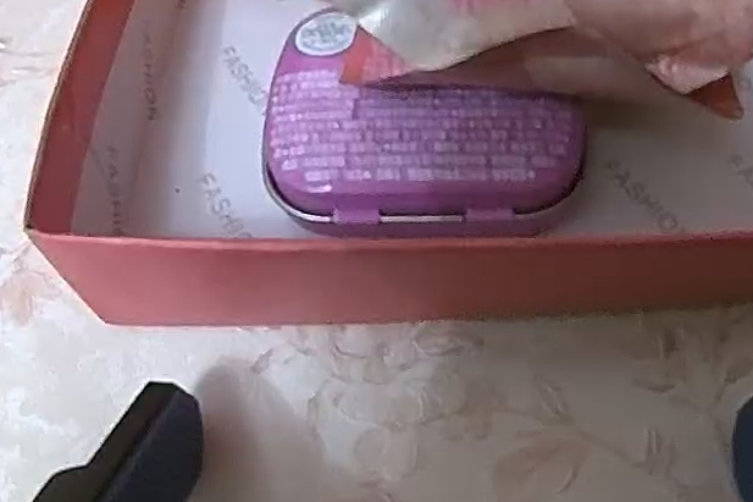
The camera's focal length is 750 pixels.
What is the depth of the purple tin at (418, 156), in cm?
13.5
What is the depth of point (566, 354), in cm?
12.5
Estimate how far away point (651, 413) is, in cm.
11.9
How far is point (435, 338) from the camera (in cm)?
12.7
